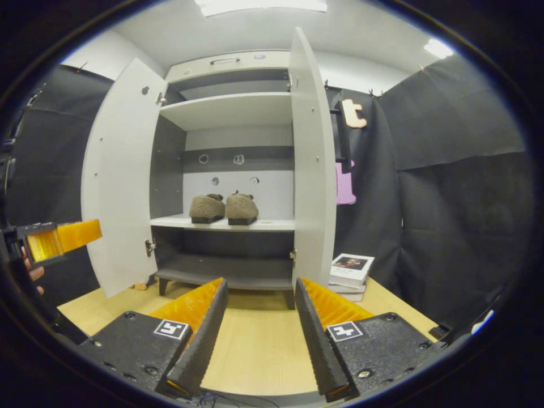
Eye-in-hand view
In this photo, of the surface at (360,275) and the surface at (332,179), the one closer to the camera is the surface at (332,179).
The estimated distance from the surface at (150,299) to the surface at (332,179) is 650 mm.
From the viewpoint of this photo, the surface at (177,287) is 541 mm away.
Of the surface at (194,317) and the surface at (131,106), the one nearer the lens is the surface at (194,317).
Checking the surface at (316,143) against the surface at (150,299), the one with less depth is the surface at (316,143).
The segment joining the surface at (177,287) and the surface at (316,143) has a length of 678 mm.
The Euclidean distance from the surface at (131,106) to the surface at (194,317) measures 576 mm.
